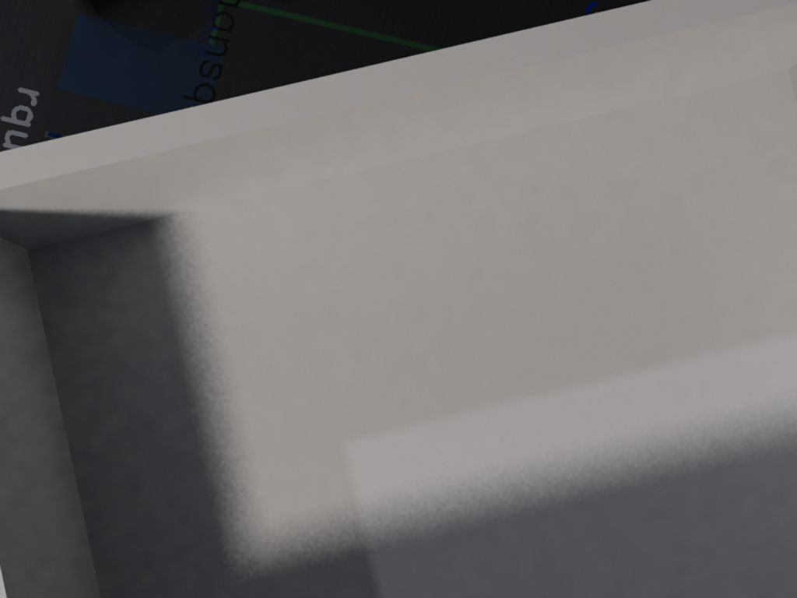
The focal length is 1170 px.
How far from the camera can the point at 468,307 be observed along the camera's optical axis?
1.014ft

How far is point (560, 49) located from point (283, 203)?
95 mm

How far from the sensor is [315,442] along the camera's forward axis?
1.003 ft

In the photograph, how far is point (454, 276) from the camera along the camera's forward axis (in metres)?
0.310

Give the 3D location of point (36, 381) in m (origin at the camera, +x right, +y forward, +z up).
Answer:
(-0.090, 0.291, -0.021)

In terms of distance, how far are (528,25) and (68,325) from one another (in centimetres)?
14.7

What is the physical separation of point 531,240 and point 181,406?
0.334 feet

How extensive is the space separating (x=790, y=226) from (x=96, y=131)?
18.0 cm

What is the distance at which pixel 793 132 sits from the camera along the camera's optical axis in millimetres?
313

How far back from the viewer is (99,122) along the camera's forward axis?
316 millimetres

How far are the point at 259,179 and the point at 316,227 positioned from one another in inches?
0.96

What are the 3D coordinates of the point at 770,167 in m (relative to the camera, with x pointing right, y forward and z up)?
(0.099, 0.313, 0.035)

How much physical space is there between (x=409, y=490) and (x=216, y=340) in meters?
0.064

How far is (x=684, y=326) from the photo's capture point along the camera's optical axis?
309 mm

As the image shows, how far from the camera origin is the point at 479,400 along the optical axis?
12.08 inches

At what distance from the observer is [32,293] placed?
0.305 meters

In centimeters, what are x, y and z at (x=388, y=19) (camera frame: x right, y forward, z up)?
(-0.3, 31.9, 7.6)

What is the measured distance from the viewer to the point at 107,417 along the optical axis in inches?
12.05
